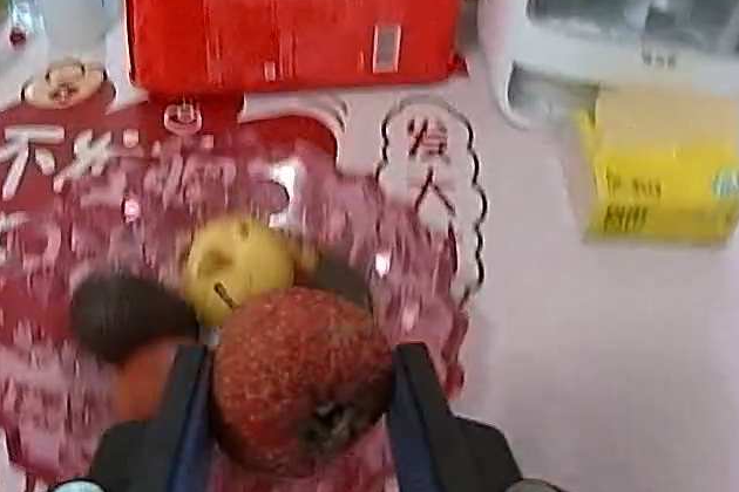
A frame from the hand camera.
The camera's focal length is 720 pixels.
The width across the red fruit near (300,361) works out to 1.1 inches.
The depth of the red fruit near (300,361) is 4.2 inches.
